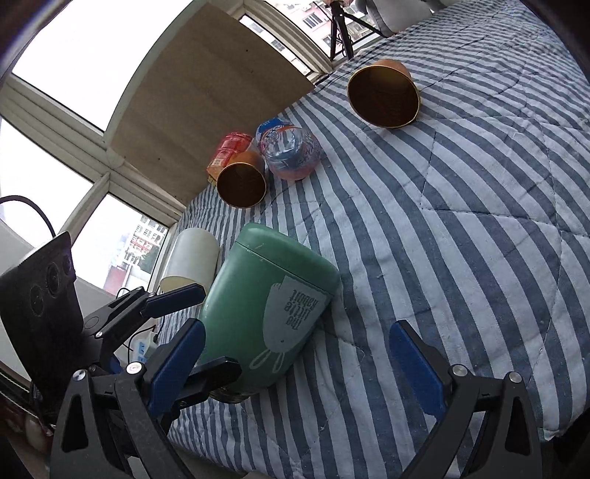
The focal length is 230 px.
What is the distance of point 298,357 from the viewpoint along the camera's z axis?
15.6 centimetres

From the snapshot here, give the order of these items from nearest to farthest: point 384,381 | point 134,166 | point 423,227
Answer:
point 384,381
point 423,227
point 134,166

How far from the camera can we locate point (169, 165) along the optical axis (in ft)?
1.932

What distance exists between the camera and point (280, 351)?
130mm

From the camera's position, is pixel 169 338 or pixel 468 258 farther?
pixel 169 338

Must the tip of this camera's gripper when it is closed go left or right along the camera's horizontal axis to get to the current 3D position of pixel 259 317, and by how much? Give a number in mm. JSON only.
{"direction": "left", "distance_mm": 22}

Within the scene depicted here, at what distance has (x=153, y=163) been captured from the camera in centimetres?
57.5

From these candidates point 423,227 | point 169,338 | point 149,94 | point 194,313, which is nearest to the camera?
point 423,227

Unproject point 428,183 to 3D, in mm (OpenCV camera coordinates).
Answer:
(96, -53, 140)

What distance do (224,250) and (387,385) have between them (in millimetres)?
289

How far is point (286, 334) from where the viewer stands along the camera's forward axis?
0.129m

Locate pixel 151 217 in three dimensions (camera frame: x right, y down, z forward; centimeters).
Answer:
(-55.6, -14.6, 73.9)

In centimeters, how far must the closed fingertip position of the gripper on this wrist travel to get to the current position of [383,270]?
6.2

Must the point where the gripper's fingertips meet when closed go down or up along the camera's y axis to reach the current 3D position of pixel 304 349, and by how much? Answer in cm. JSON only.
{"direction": "down", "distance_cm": 3.2}

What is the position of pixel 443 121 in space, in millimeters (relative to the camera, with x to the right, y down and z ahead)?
(134, -122, 148)

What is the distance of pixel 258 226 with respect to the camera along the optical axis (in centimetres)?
13.4

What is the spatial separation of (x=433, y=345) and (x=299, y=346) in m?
0.083

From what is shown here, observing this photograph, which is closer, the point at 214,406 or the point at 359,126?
the point at 214,406

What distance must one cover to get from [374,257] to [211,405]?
23.0cm

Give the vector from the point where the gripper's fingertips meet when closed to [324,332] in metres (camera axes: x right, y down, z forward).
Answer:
(0.018, 0.017, 0.022)

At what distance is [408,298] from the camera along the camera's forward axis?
0.120 meters

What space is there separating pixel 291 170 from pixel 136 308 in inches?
8.48

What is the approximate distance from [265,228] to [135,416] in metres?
0.113

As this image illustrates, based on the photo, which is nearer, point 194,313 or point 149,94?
point 194,313

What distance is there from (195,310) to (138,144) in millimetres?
588

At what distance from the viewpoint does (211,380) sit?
0.107 metres

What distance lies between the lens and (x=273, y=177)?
32.8cm
